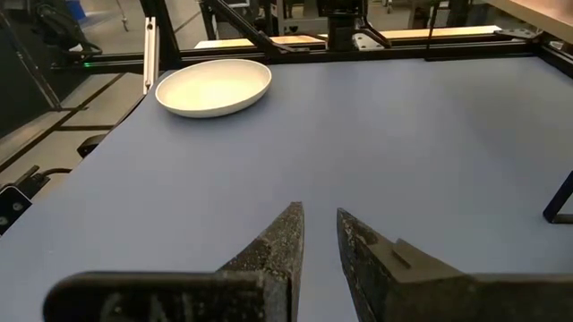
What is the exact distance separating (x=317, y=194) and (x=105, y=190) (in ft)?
0.81

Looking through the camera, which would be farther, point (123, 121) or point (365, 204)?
point (123, 121)

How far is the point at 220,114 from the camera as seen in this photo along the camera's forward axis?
0.43 metres

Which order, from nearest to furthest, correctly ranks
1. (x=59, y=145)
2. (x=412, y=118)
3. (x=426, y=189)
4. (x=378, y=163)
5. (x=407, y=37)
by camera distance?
(x=426, y=189)
(x=378, y=163)
(x=412, y=118)
(x=407, y=37)
(x=59, y=145)

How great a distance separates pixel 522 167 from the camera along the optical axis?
12.51 inches

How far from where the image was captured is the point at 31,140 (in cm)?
203.1

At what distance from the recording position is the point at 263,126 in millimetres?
414

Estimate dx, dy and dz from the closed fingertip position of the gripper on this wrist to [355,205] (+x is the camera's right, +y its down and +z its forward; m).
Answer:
(0.058, 0.025, 0.184)

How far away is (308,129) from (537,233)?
0.27m

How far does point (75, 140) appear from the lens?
78.12 inches

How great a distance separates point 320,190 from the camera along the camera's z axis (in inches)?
12.31

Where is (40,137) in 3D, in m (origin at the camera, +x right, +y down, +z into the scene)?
(-1.767, -0.182, 2.053)

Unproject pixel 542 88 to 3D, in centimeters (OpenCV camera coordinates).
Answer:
(39.4, -11.6, 44.4)

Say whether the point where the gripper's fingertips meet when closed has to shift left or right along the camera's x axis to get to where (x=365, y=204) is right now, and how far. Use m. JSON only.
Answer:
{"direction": "right", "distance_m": 0.068}

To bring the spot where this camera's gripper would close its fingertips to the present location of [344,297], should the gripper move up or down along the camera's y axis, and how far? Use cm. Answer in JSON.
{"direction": "down", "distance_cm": 8.6}

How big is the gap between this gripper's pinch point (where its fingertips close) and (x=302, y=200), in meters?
0.20

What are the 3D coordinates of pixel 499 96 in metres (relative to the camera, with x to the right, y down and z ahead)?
(0.320, -0.101, 0.435)

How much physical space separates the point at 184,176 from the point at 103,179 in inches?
4.02

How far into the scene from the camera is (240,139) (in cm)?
39.4

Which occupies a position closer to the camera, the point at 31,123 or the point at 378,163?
the point at 378,163

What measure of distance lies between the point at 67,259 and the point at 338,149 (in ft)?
1.00

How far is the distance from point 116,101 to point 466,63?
8.483ft

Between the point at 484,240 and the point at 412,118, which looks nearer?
the point at 484,240

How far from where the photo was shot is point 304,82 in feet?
1.69

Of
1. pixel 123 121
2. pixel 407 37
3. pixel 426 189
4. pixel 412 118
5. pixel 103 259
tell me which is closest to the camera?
pixel 103 259

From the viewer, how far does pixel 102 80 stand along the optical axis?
279.6 centimetres

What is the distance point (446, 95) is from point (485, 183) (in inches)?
7.66
